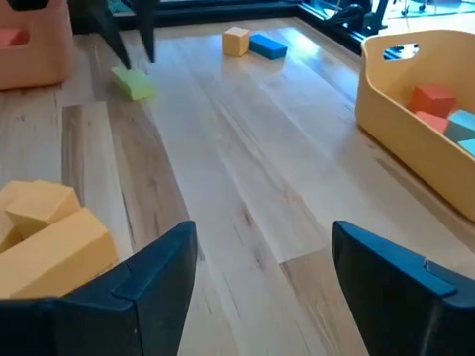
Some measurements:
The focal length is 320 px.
Aim at the flat green block at (135, 83) image vertical direction	up
TCP to the flat green block at (135, 83) along tool axis	28.6 cm
L/R of the flat green block at (135, 83) w.r.t. gripper	left
